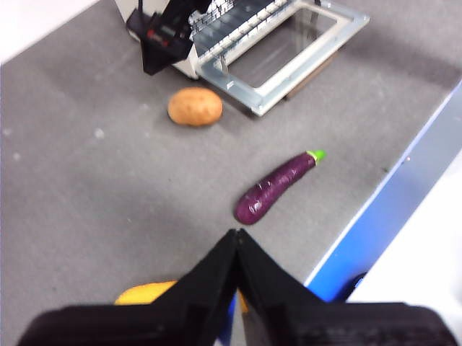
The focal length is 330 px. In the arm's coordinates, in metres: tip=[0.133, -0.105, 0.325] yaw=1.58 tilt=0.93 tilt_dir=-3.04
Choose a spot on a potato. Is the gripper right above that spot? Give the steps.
Potato: pixel (195, 106)
Spot straight below the gripper: (274, 340)
Offset right in the image ≈ -0.102 m
Offset up in the image ≈ 0.336 m
Image right, in the arm's axes = (cos(yaw), sin(yaw)) = (cos(1.58), sin(1.58)) = (-0.009, 1.000)
Image up, in the arm's axes = (-sin(yaw), cos(yaw)) = (-1.000, -0.009)
Move = offset right × image right + offset up × image up = -0.102 × (-0.009, 1.000) + 0.336 × (-1.000, -0.009) = (-0.335, -0.105) m
New position = tip + move = (0.133, -0.105) + (-0.335, -0.105) = (-0.202, -0.210) m
Length of the move = √((-0.335)² + (-0.105)²) = 0.351 m
Lined up (within 0.02 m)? 0.351 ≥ 0.02, so no
